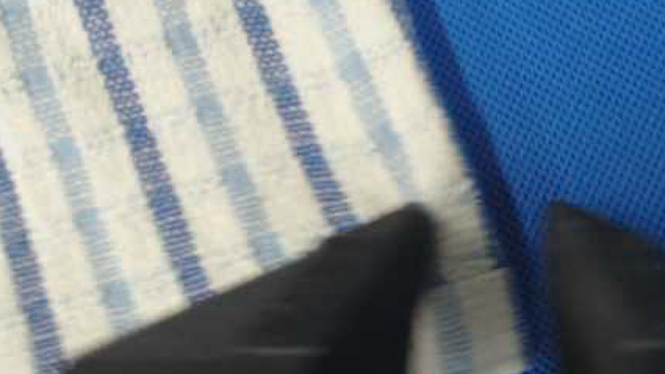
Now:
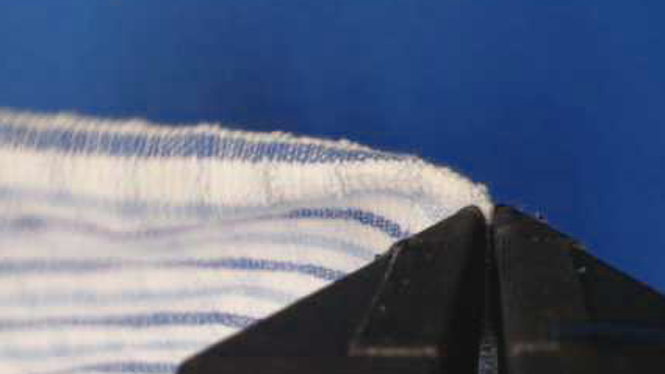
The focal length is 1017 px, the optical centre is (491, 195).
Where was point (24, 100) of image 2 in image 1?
out of view
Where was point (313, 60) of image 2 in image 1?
out of view
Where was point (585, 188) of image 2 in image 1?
out of view
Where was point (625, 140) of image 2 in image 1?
out of view
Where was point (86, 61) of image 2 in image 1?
out of view
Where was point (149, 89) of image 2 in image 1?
out of view
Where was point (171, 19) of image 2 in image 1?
out of view
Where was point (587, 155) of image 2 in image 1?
out of view
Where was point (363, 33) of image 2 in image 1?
out of view
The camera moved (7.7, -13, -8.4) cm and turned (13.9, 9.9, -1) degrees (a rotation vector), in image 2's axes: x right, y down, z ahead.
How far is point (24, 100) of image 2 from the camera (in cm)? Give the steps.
Match in image 1: out of view, so can't triangulate
Depth by eye ≈ 33.2 cm
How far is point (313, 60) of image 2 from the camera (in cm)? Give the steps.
Match in image 1: out of view, so can't triangulate
Depth by eye ≈ 34.8 cm
